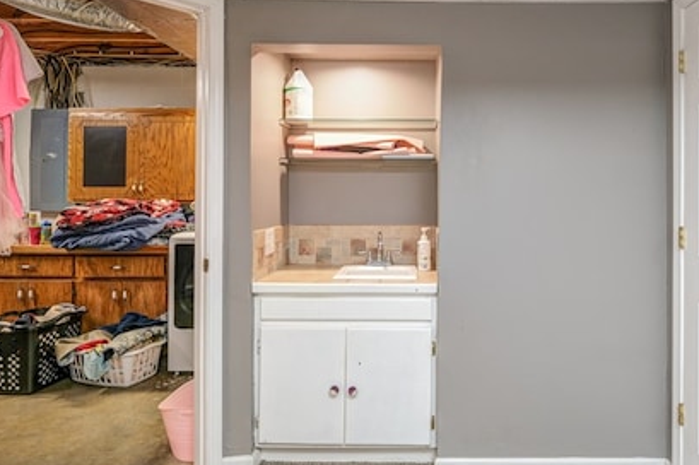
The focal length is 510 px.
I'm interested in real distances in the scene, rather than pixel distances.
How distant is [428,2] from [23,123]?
3.83 meters

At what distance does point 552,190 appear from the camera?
7.37 feet

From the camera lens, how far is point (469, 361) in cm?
237

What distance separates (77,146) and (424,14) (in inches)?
133

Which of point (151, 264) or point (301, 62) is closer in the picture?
point (301, 62)

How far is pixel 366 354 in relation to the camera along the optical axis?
8.04 ft

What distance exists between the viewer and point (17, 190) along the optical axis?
7.18 ft

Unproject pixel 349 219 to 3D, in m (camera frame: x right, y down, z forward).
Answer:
(0.01, -0.08, 3.02)

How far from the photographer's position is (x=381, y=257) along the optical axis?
9.74 feet

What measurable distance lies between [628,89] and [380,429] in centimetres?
196

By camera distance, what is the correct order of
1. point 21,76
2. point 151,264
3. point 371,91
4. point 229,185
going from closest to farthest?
point 21,76, point 229,185, point 371,91, point 151,264

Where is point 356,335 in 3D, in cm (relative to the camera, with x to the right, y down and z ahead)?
(5, 48, 245)

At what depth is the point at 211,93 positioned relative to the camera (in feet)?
7.78

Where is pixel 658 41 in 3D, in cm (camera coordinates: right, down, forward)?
(143, -88, 211)

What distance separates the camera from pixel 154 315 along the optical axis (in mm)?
4231

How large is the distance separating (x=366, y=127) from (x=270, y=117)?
1.69ft

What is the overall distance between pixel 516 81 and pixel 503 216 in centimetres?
63

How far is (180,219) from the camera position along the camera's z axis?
4.36 m

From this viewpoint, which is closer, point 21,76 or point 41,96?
point 21,76

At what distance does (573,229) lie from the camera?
2.25 meters

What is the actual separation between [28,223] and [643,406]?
15.3 feet

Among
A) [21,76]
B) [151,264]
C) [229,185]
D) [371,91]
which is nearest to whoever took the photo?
[21,76]

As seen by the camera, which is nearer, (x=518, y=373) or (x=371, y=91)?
(x=518, y=373)
